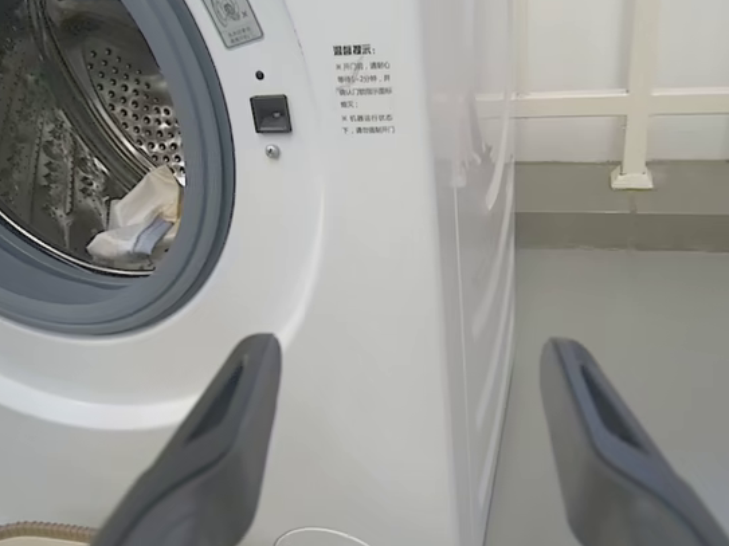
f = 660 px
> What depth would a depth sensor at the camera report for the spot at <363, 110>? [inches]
Estimated at 13.2 inches.
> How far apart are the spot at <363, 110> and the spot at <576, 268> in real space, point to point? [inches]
approx 30.7 inches
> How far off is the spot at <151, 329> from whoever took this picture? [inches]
I'd say 19.3 inches.
